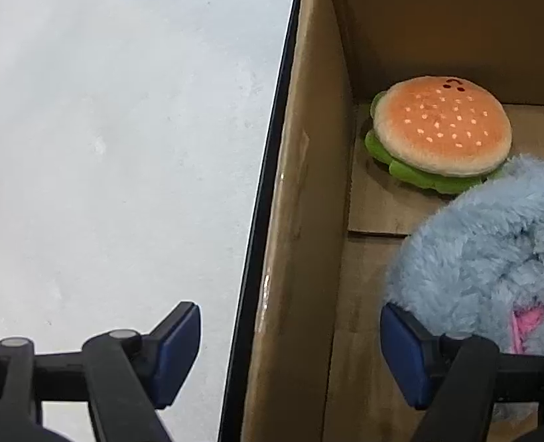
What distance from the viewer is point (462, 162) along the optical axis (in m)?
0.177

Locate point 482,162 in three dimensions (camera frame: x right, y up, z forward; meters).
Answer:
(0.080, 0.022, 0.176)

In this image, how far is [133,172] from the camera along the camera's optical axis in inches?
10.77

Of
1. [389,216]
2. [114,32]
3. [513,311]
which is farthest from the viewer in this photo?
[114,32]

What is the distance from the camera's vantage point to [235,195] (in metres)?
0.247

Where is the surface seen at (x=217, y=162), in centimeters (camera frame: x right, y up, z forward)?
(-2.9, 3.0, 25.8)

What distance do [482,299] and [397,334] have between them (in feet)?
0.113

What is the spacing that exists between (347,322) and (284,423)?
0.075 meters

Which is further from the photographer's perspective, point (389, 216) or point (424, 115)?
point (389, 216)

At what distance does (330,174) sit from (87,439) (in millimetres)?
178

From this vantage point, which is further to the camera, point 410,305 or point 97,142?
point 97,142

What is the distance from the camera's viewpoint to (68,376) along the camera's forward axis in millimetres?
89

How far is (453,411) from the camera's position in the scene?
2.78 inches

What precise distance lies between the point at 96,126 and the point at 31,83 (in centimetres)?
9.5

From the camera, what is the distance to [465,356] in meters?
0.089

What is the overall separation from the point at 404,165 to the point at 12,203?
0.249 meters

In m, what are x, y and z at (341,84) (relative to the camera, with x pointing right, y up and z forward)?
(0.029, 0.056, 0.197)

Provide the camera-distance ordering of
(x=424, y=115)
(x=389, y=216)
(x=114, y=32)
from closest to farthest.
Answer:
(x=424, y=115) → (x=389, y=216) → (x=114, y=32)

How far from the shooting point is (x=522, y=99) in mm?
207

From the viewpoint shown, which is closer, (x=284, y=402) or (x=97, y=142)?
(x=284, y=402)

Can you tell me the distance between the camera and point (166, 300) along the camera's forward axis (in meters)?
0.238

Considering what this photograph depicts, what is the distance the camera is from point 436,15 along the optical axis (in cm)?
17.2

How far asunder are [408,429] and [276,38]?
22.1cm
